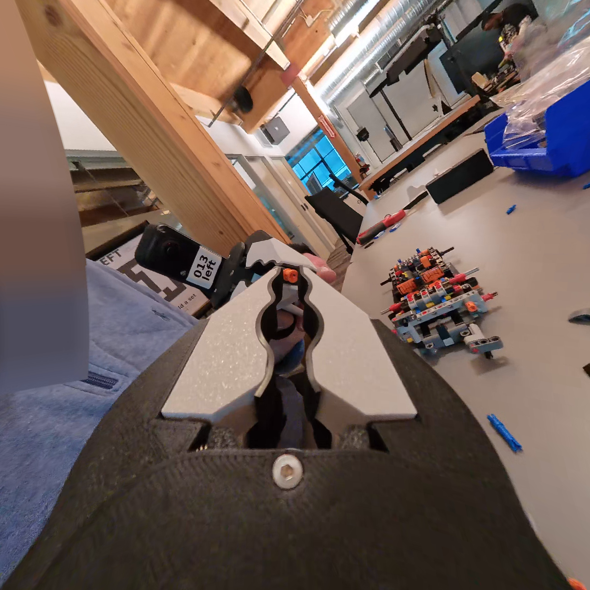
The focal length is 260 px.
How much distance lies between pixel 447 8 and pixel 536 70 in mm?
7311

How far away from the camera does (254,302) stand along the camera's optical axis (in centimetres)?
10.2

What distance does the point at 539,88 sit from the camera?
1.325ft

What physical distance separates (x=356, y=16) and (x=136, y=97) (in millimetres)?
4595

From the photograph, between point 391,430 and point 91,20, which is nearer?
point 391,430

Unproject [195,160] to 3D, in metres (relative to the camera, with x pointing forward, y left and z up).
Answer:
(0.648, 0.254, 0.341)

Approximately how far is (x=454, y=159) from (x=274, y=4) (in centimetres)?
433.6

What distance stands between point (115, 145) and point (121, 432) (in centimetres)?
87.7

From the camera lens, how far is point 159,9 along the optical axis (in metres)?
2.547

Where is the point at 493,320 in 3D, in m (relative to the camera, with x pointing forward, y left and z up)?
(0.248, -0.187, -0.025)

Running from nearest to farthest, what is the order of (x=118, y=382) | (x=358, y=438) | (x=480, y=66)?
(x=358, y=438) → (x=118, y=382) → (x=480, y=66)

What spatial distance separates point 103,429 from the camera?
0.059 m

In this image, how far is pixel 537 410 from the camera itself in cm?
16.8

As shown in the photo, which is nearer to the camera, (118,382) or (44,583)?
(44,583)

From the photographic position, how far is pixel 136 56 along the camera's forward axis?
657 millimetres

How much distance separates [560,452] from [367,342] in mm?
154

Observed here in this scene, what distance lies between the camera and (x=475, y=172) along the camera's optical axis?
60.1 cm

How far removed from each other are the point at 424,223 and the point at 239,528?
0.679 meters

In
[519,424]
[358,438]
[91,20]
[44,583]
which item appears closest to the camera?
[44,583]

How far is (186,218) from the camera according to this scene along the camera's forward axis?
0.723m

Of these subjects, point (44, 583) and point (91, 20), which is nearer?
point (44, 583)

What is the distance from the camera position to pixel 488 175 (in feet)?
1.939

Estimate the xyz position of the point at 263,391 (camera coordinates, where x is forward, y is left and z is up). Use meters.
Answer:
(0.070, 0.009, -0.026)
